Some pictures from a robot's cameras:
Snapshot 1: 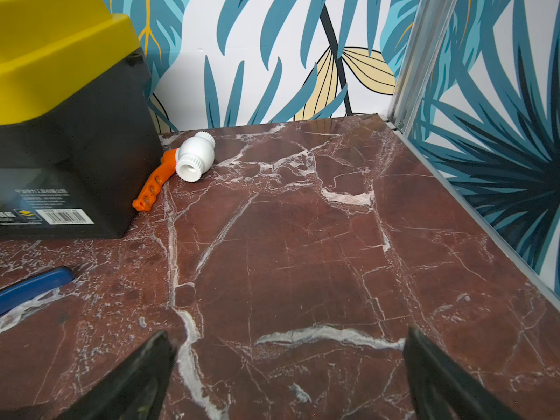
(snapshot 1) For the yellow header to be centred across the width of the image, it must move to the right.
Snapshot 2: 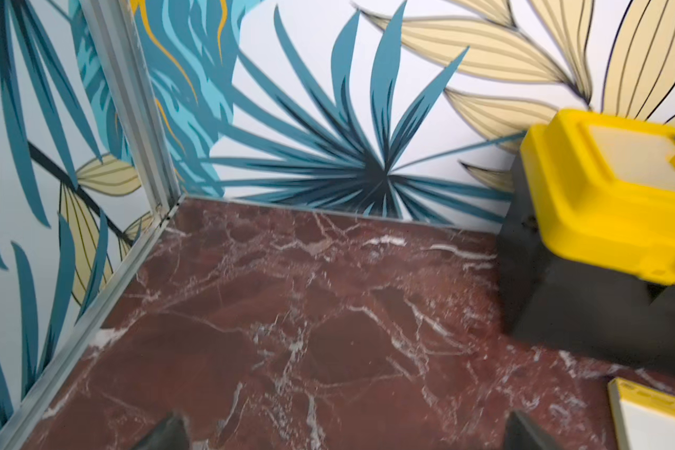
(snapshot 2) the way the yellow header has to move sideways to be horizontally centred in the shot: left.
